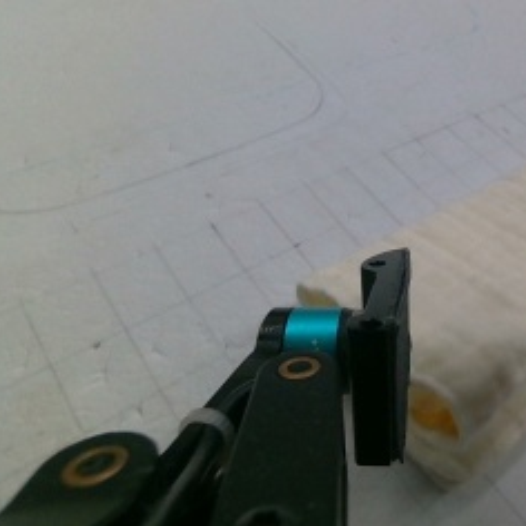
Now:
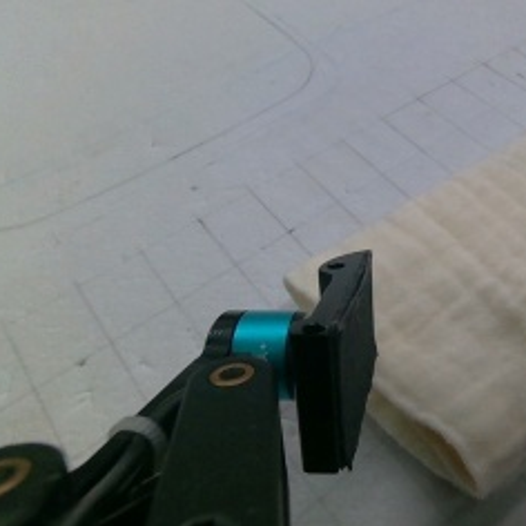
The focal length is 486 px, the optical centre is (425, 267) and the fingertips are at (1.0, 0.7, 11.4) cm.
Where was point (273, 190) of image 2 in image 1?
[281, 206]
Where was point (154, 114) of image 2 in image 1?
[172, 121]
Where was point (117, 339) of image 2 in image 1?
[131, 327]
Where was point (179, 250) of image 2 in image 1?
[192, 251]
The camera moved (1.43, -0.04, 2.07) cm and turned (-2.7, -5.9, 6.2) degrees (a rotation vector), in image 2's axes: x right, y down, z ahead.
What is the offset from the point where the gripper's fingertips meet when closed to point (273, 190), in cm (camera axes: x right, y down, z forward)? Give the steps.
Same point in image 1: (281, 206)
Lens distortion: small
Corrected for the turn = (281, 206) rotated by (2.7, 5.9, -6.2) degrees = (326, 197)
Shift in x = 326 - 273 = 53 px
Pixels from centre = 326 - 425 = -99 px
Depth = (focal length · move right - pixels from centre · move ahead) / shift = (486 · 1.43 - (-99) · 2.07) / 53 = (694.98 - (-204.93)) / 53 = 899.91 / 53 = 17.0 cm
Right of the camera = (x - centre x) · depth / focal length = (273 - 425) · 17.0 / 486 = -5.3 cm
Down from the camera = (y - centre y) · depth / focal length = (190 - 267) · 17.0 / 486 = -2.7 cm
Offset = (right, down, depth) - fingertips = (-5.3, -2.7, 17.0) - (1.0, 0.7, 11.4) = (-6.3, -3.4, 5.6) cm
Would closing now pinch that exact spot? no
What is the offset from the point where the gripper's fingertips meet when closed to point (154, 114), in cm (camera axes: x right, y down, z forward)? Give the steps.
Same point in image 1: (172, 121)
Lens distortion: small
Corrected for the turn = (172, 121) rotated by (2.7, 5.9, -6.2) degrees = (215, 128)
Shift in x = 215 - 154 = 61 px
Pixels from centre = 215 - 425 = -210 px
Depth = (focal length · move right - pixels from centre · move ahead) / shift = (486 · 1.43 - (-210) · 2.07) / 61 = (694.98 - (-434.7)) / 61 = 1129.68 / 61 = 18.5 cm
Right of the camera = (x - centre x) · depth / focal length = (154 - 425) · 18.5 / 486 = -10.3 cm
Down from the camera = (y - centre y) · depth / focal length = (114 - 267) · 18.5 / 486 = -5.8 cm
Offset = (right, down, depth) - fingertips = (-10.3, -5.8, 18.5) - (1.0, 0.7, 11.4) = (-11.3, -6.5, 7.1) cm
Would closing now pinch that exact spot? no
